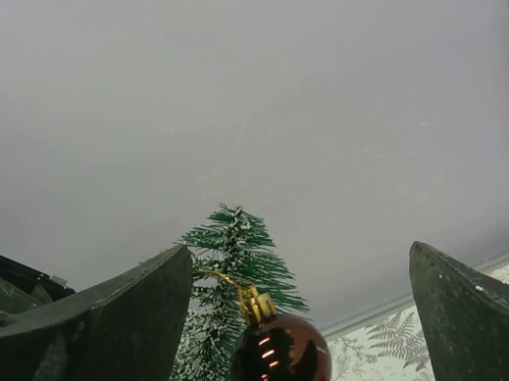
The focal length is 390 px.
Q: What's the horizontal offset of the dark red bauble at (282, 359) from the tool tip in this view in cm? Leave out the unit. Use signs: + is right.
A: -0.5
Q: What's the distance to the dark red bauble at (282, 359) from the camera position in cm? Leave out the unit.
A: 13.6
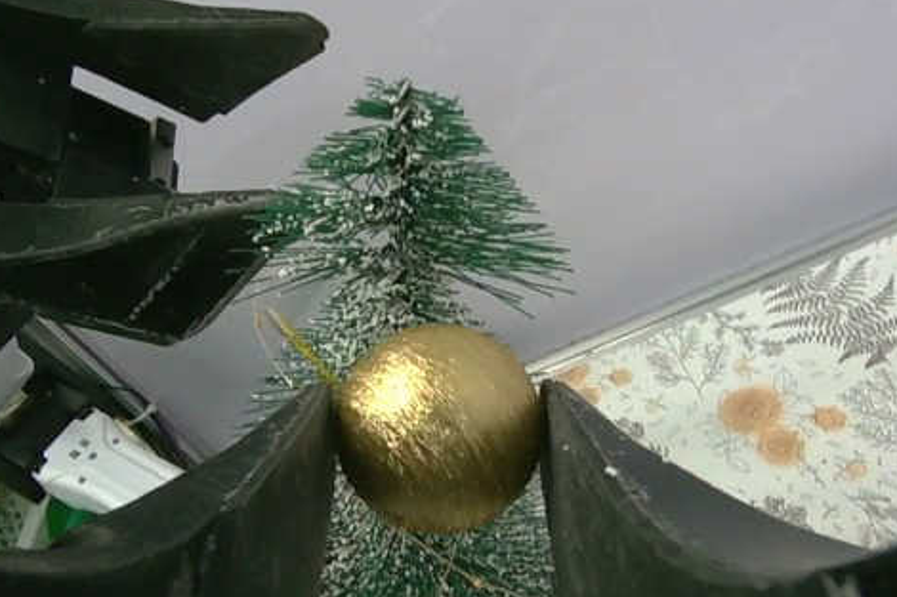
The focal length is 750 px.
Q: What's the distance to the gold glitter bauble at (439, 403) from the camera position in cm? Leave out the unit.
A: 13.4
